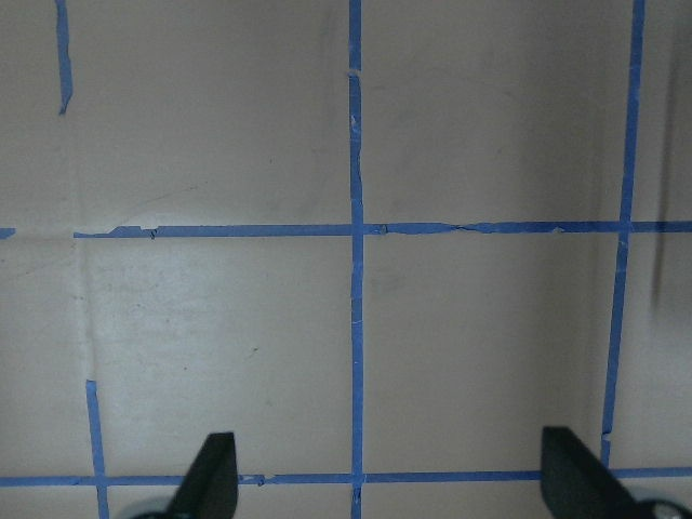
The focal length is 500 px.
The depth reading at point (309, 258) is 442 millimeters.
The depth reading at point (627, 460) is 474 millimeters.
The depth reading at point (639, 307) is 452 millimeters.
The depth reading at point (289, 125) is 425 millimeters.
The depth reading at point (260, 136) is 427 millimeters.
